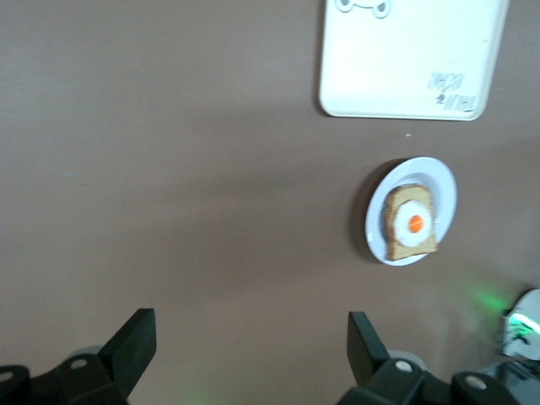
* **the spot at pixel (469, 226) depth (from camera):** 75.8 cm
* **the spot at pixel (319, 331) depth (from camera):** 66.8 cm
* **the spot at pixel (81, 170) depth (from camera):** 42.5 cm
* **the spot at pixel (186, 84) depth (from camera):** 44.4 cm
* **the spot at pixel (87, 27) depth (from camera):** 38.6 cm
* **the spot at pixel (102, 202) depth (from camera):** 44.6 cm
